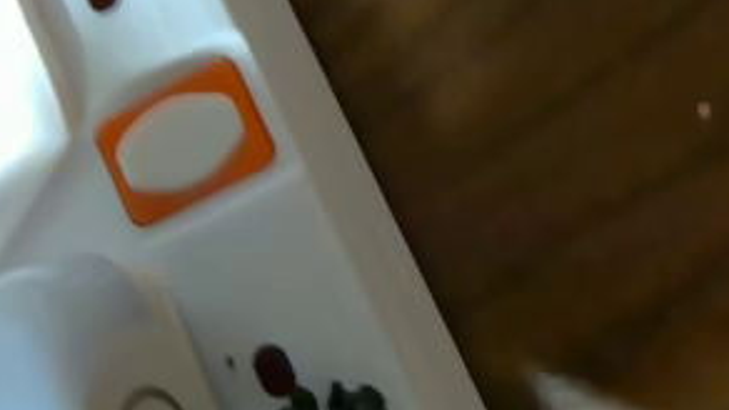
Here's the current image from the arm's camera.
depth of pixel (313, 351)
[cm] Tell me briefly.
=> Around 10.1 centimeters.
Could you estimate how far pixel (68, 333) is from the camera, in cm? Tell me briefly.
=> 8.1 centimeters from the camera.
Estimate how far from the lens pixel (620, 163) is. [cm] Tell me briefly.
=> About 10.3 centimeters.
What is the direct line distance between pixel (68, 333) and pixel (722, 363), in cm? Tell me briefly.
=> I get 7.6 centimeters.
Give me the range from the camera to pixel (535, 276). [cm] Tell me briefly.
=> Approximately 11.0 centimeters.
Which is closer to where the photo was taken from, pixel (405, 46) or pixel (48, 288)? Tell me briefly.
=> It looks like pixel (48, 288) is nearer.
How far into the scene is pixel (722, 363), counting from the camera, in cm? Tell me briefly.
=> Around 10.1 centimeters.
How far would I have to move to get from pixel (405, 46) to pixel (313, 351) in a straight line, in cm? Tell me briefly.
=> My estimate is 4.4 centimeters.
